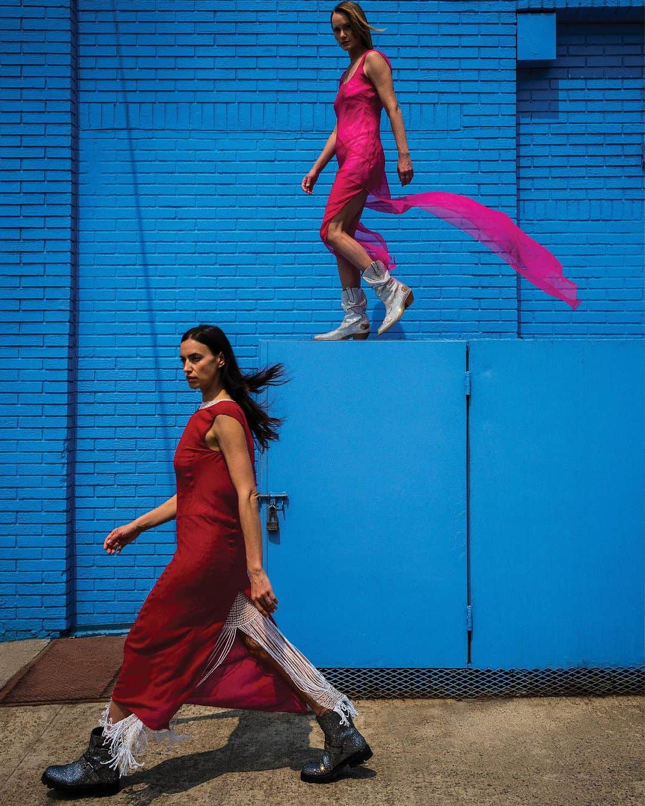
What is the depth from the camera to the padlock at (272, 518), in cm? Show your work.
Edges: (271, 504), (273, 533)
Actual span parallel to the image plane ≈ 16.0 cm
Span in the image = √((273 - 271)² + (533 - 504)²) = 29 px
Focal length ≈ 770 px
Distance from the camera = focal length · actual span / span in the image = 770 · 16.0 / 29 = 424.8 cm
